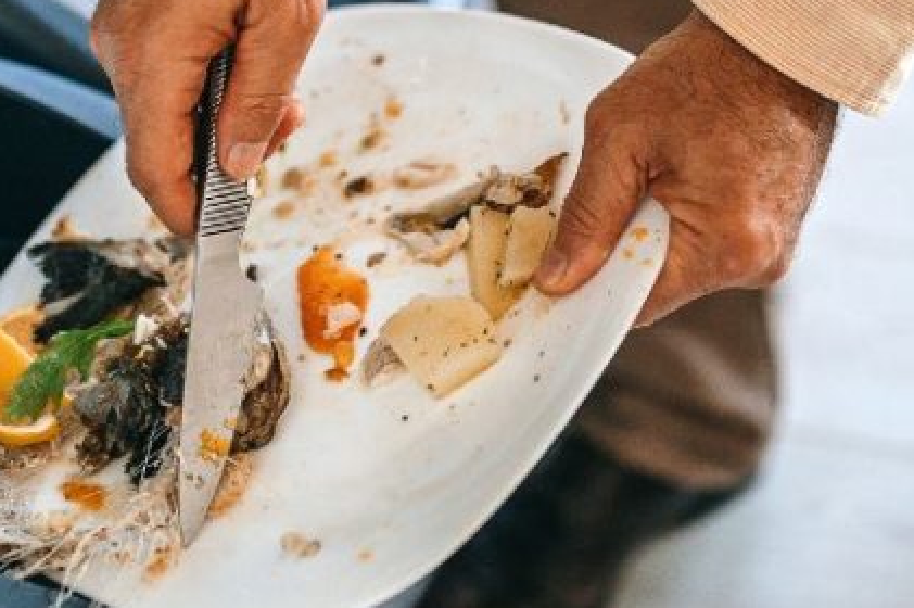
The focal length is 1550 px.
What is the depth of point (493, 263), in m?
0.732
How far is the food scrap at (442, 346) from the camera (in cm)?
70.8
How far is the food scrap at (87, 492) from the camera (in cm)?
69.1
